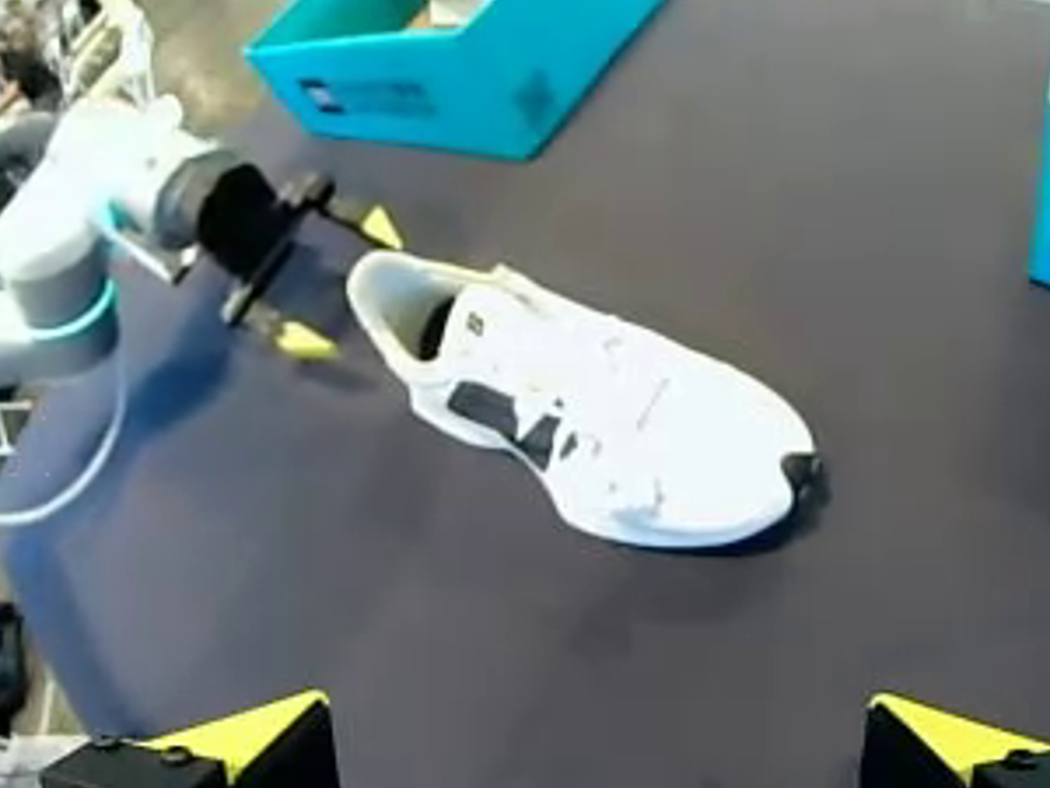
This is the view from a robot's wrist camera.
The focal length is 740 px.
Hey, how wide's the shoe? Use cm. Use a full sentence. Answer: Width-wise, the shoe comes in at 10.2 centimetres.
